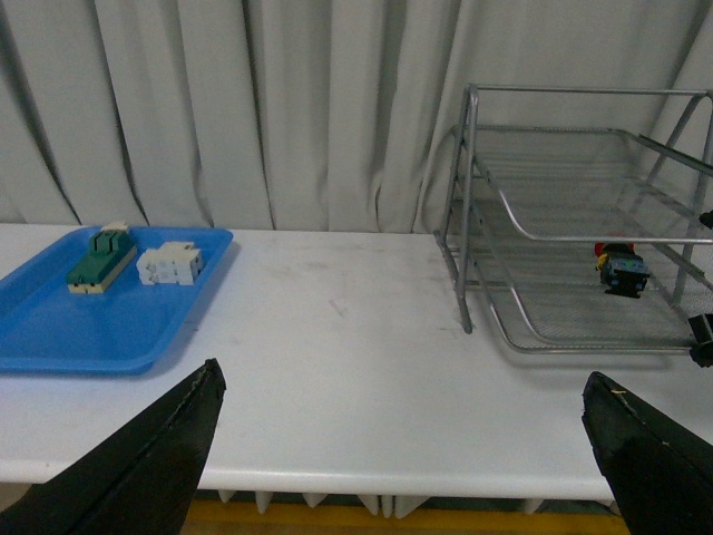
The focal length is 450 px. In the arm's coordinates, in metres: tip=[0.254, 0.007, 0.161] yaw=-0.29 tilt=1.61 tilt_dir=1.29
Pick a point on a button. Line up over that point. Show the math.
Button: pixel (621, 269)
Spot straight below the gripper: below the image
Offset right in the image ≈ 0.255 m
Offset up in the image ≈ 0.309 m
Image right, in the arm's axes = (cos(yaw), sin(yaw)) = (cos(-0.29), sin(-0.29)) = (0.958, -0.286)
Image up, in the arm's axes = (-sin(yaw), cos(yaw)) = (0.286, 0.958)
Move = offset right * image right + offset up * image up = 0.255 * (0.958, -0.286) + 0.309 * (0.286, 0.958) = (0.333, 0.223) m
New position = tip + move = (0.254, 0.007) + (0.333, 0.223) = (0.587, 0.230) m
Distance to move = sqrt(0.333^2 + 0.223^2) = 0.401 m
Lined up already (within 0.02 m)? 0.401 >= 0.02, so no
